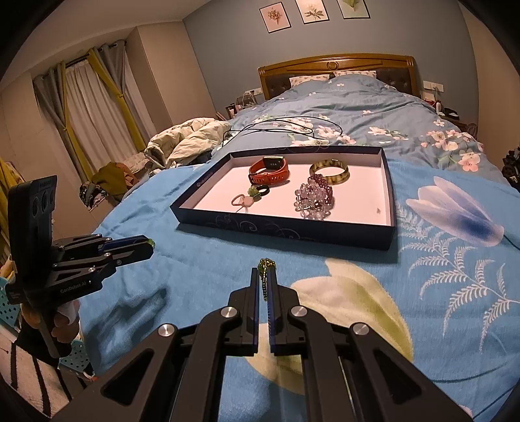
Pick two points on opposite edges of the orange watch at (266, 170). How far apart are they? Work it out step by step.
True size ≈ 6.4 cm
Edges: (248, 174), (288, 166)
Size in the image = √((288 − 248)² + (174 − 166)²) = 41 px
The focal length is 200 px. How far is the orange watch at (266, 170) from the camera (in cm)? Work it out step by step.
Depth = focal length × true size / size in the image = 200 × 6.4 / 41 = 31.2 cm
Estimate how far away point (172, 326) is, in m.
0.065
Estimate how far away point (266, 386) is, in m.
0.110
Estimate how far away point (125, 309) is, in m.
0.192
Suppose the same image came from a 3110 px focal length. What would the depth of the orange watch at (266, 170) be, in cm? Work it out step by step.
Depth = focal length × true size / size in the image = 3110 × 6.4 / 41 = 485.5 cm
